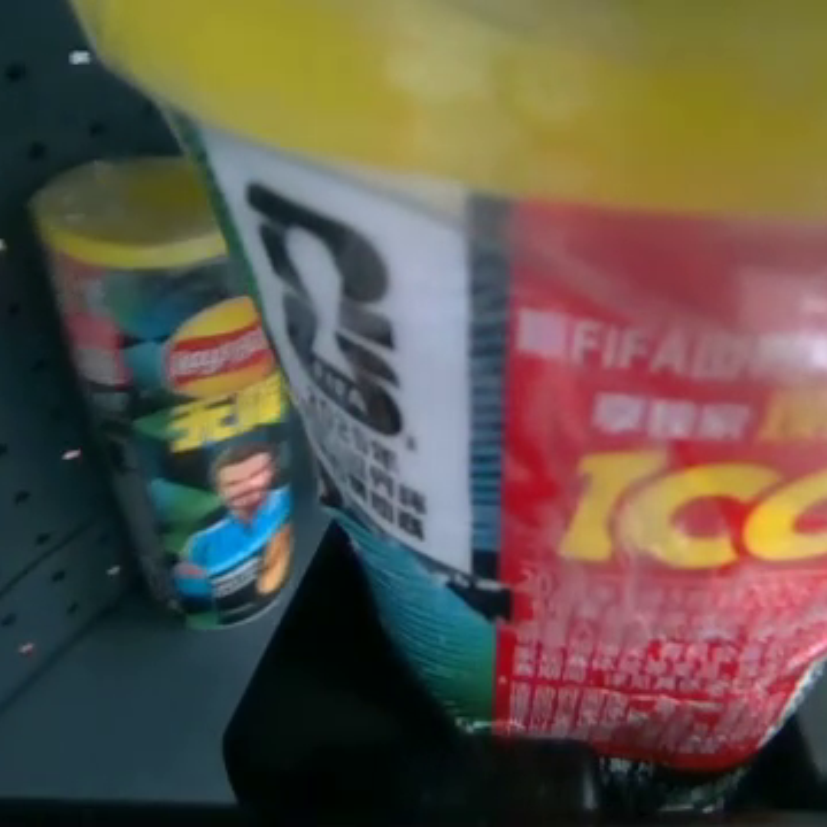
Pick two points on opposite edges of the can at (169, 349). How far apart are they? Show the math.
Real size ~ 19.4 cm
Opposite edges: (110, 161), (254, 615)
Size in pixels = sqrt((254 - 110)**2 + (615 - 161)**2) = 476 px
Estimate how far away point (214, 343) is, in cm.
25.4
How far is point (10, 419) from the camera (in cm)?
27.0
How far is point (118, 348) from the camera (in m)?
0.244
